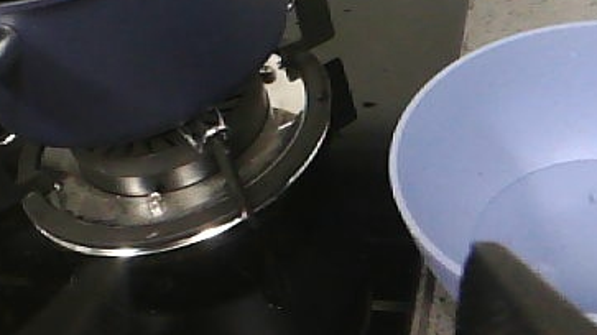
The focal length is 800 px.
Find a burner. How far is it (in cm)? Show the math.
Pixel: (165, 192)
Endpoints: (34, 224), (330, 115)
Span in pixels = sqrt((330 - 34)^2 + (224 - 115)^2) = 315 px
Real span ≈ 16.3 cm
Distance = focal length * real span / span in pixels = 800 * 16.3 / 315 = 41.4 cm
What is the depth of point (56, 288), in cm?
38.4
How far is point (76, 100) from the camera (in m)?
0.341
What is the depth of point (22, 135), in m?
0.371
